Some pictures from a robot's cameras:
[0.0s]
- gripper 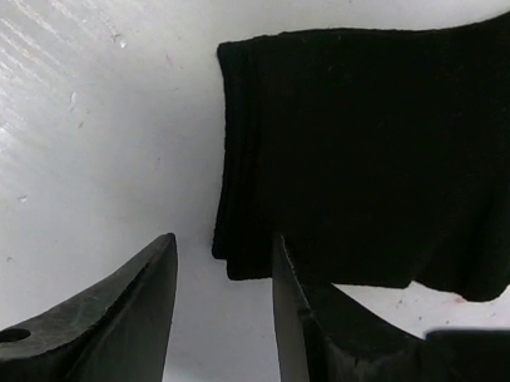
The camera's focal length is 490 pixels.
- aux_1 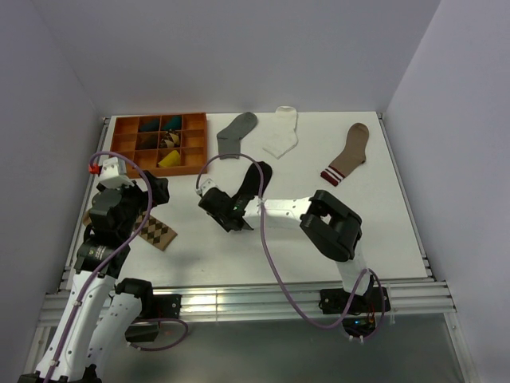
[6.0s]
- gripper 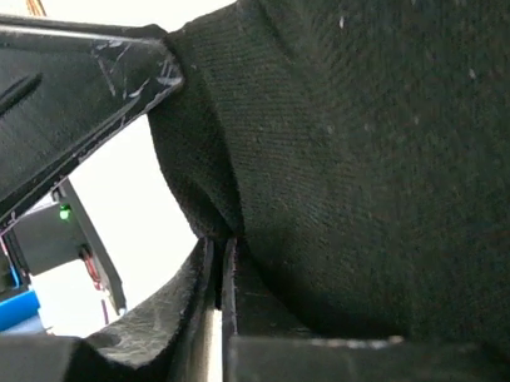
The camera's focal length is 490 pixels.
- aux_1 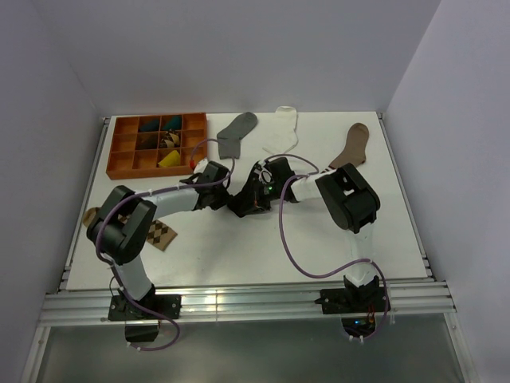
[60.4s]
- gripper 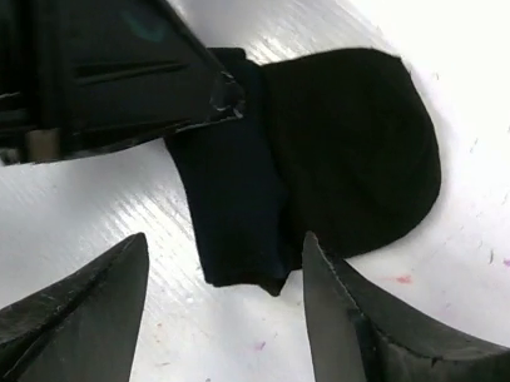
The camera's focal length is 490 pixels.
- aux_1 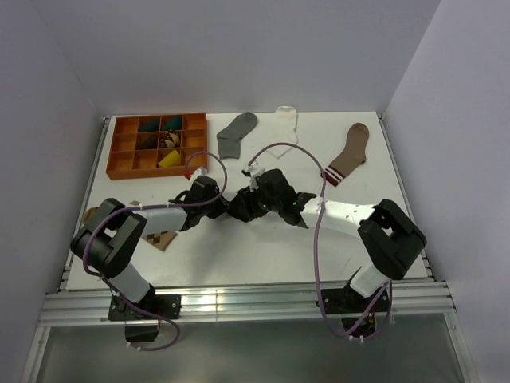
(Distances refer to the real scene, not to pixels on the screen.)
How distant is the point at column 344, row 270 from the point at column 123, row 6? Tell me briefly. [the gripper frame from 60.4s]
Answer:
Around 107 millimeters.
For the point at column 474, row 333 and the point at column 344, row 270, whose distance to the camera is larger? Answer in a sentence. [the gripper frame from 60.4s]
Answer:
The point at column 474, row 333 is further away.
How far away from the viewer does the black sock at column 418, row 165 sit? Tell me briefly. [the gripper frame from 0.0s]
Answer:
172 millimeters from the camera.
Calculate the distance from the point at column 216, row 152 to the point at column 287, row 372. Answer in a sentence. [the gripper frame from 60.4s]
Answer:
They're about 101 millimeters apart.
